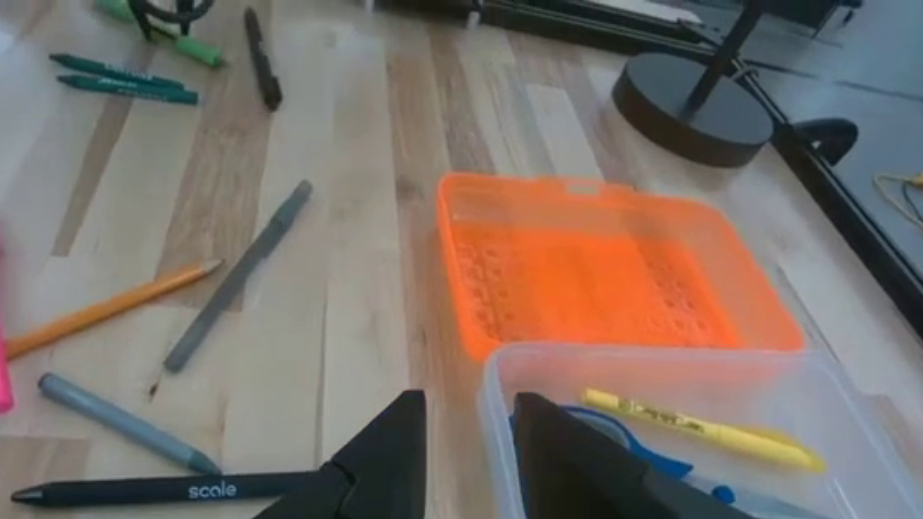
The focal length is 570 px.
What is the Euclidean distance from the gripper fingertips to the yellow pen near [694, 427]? 9.3 in, roughly.
